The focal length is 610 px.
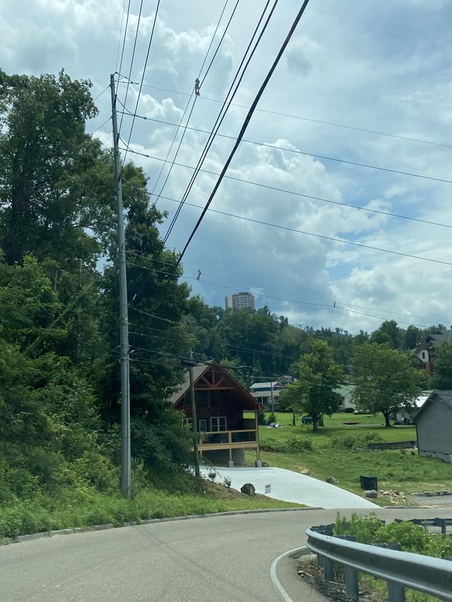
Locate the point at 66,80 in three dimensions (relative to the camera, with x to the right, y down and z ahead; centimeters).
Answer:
(-946, -1301, 3622)

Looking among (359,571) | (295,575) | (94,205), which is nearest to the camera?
(359,571)

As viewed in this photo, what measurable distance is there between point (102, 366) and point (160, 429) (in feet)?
14.2

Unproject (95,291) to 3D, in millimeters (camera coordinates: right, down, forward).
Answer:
(-7181, -525, 33750)

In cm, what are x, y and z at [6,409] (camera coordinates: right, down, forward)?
(-735, 363, 2053)

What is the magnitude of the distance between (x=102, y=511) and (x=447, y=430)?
153 feet

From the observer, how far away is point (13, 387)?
21.6 meters

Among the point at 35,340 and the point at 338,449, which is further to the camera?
the point at 338,449

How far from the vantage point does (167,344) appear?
1294 inches

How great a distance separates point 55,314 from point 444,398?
1610 inches

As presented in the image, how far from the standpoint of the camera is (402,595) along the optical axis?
6.08 meters

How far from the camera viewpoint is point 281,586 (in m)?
8.42

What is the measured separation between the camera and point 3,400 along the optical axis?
65.6 feet

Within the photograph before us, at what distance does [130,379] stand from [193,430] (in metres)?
4.34

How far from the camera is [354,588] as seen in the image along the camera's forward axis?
7.64 m

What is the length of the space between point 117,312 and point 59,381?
5269mm

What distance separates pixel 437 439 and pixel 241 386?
22523 mm

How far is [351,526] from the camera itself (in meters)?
10.2

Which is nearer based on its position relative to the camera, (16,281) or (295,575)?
(295,575)

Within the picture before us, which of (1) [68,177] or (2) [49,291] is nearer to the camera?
(2) [49,291]

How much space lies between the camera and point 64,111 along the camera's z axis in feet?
118

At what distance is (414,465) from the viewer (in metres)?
52.3

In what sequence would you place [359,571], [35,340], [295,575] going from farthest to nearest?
[35,340] > [295,575] > [359,571]
